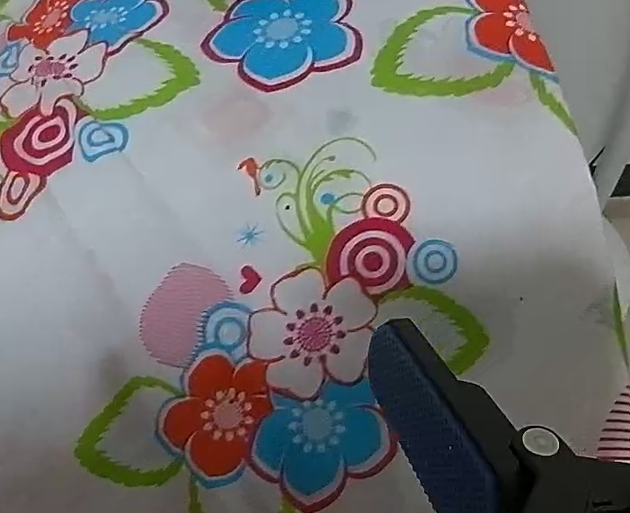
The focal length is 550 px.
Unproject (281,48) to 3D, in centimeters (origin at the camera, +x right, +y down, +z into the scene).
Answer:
(-1.3, -9.7, 24.9)

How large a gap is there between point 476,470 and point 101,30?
0.293 metres

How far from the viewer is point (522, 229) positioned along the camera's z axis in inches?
7.17

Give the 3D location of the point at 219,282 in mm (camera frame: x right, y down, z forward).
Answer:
(-32, 9, 186)

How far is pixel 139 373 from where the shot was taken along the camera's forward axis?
17.0 cm

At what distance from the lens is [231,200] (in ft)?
0.669

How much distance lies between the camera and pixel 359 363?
166 mm

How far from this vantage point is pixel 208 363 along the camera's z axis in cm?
17.0

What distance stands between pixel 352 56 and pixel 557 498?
21.1cm

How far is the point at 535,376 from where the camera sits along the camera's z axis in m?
0.156

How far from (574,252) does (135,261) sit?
6.14 inches

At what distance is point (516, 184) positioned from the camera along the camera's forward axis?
19.2cm

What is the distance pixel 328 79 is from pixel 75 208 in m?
0.122

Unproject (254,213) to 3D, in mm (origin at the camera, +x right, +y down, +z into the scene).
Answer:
(-22, -15, 199)

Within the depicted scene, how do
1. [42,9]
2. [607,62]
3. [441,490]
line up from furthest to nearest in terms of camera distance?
1. [607,62]
2. [42,9]
3. [441,490]

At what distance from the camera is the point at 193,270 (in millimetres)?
189

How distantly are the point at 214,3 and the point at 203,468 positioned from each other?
240 millimetres

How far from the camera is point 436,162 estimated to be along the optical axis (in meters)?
0.202

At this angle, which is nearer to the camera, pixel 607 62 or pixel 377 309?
pixel 377 309

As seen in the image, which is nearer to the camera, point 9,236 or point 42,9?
point 9,236

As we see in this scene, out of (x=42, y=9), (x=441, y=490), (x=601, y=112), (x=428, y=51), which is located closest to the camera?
(x=441, y=490)

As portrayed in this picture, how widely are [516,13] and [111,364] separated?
9.38 inches

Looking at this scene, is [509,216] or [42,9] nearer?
[509,216]
